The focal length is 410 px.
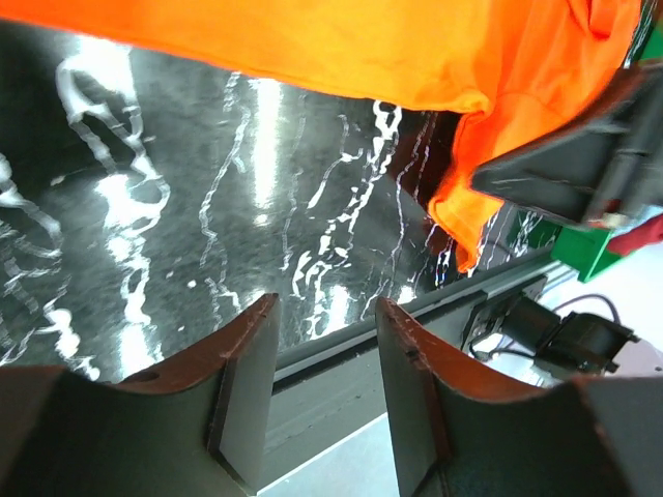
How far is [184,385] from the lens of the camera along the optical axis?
6.5 centimetres

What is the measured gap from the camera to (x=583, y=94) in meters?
0.38

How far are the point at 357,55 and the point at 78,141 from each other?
14.5 cm

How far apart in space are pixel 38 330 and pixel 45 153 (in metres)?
0.08

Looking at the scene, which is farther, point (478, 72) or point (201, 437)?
point (478, 72)

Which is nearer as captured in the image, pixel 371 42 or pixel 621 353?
pixel 371 42

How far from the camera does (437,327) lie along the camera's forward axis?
18.06 inches

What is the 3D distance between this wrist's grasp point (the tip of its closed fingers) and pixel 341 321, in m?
0.19

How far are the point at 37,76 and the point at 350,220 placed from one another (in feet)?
0.62

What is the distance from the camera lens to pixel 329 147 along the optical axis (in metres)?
0.24

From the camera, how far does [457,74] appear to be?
0.898 feet

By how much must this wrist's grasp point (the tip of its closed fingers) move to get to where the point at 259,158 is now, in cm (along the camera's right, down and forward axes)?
(-3.7, -6.9, 6.6)

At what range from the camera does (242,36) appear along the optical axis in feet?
0.58

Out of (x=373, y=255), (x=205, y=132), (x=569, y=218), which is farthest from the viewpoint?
(x=373, y=255)

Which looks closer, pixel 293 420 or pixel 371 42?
pixel 371 42

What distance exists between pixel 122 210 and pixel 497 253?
16.29 inches

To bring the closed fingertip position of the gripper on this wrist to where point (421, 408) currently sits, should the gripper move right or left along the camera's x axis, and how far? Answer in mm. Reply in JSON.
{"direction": "right", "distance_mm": 19}

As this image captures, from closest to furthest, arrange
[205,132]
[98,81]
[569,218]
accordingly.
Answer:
1. [98,81]
2. [205,132]
3. [569,218]

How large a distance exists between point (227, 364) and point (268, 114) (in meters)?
0.16

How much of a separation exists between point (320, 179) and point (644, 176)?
19.0cm

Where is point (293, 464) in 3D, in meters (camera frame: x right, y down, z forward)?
(-0.038, 0.206, 0.389)

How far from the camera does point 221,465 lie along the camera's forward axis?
0.246ft

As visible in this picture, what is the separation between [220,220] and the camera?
0.22 metres

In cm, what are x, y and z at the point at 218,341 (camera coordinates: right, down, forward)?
(-2.7, 2.1, 9.6)

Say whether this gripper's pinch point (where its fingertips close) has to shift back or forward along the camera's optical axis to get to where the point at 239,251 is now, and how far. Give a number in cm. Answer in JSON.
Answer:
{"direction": "forward", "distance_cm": 8.7}

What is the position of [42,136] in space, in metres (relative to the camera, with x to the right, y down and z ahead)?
(-0.110, -0.044, 0.152)

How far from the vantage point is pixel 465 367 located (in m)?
0.08
